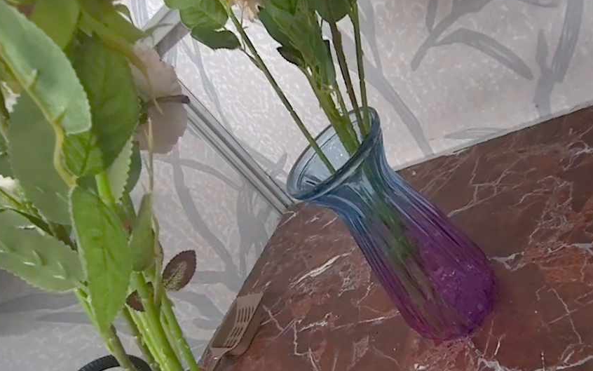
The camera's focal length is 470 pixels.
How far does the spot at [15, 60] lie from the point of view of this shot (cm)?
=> 16.6
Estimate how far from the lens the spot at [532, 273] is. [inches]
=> 17.4
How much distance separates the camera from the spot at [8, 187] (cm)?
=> 23.7
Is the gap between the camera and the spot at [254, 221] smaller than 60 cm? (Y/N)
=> N
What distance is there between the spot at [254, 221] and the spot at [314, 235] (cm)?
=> 22.3
